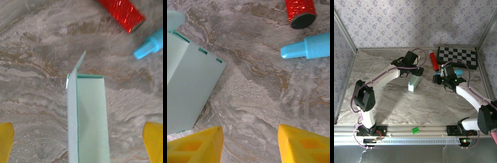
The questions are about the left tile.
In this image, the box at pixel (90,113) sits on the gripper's right.
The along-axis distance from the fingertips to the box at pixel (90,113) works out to 4.8cm.
